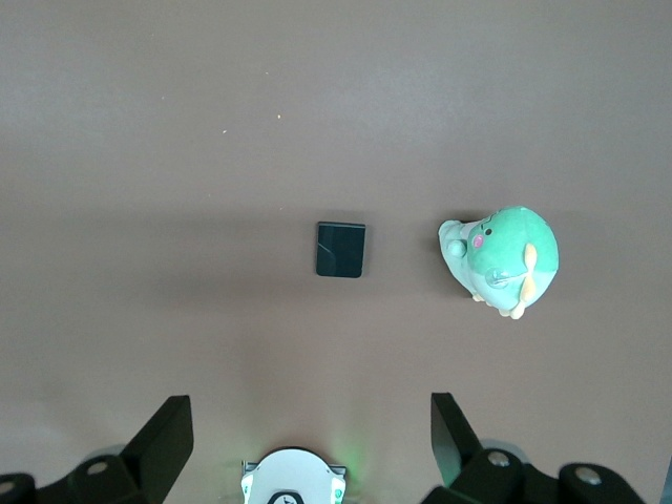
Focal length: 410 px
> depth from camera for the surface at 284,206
0.619 metres from the camera.
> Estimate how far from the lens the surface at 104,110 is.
0.586 metres or so.
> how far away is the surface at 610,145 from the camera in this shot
0.588 metres or so.
